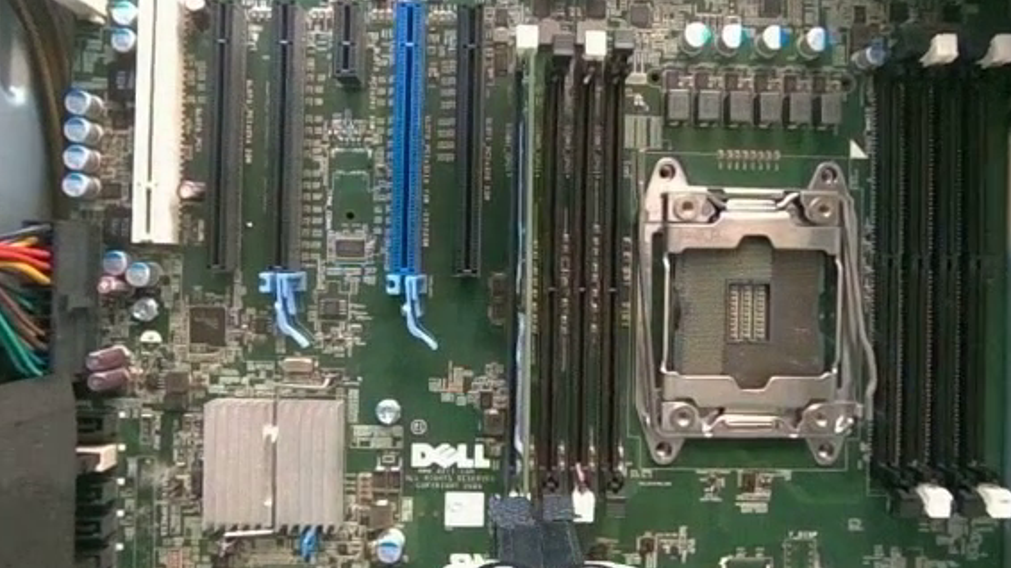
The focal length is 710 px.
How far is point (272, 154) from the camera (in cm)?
23.3
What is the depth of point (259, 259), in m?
0.239
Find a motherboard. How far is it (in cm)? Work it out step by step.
Location: (581, 188)
Opposite edges: (103, 267), (1003, 263)
Size in the image = sqrt((1003 - 103)**2 + (267 - 263)**2) = 900 px
True size ~ 30.7 cm
Depth = focal length * true size / size in the image = 710 * 30.7 / 900 = 24.2 cm
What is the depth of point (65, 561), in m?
0.207
